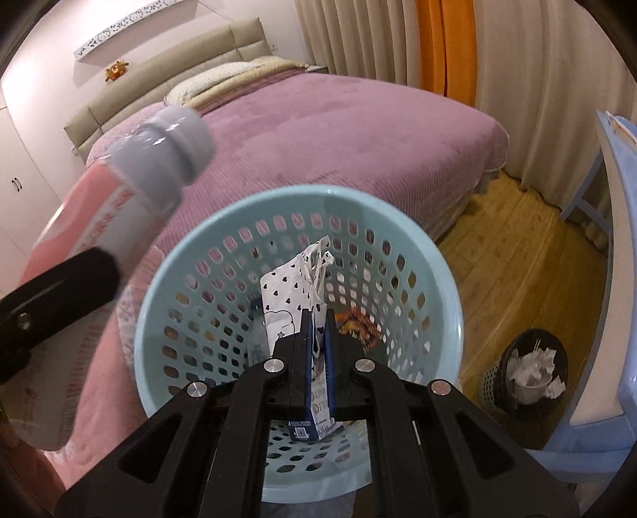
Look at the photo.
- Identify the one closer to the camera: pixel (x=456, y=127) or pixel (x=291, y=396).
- pixel (x=291, y=396)
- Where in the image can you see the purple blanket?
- (x=339, y=139)
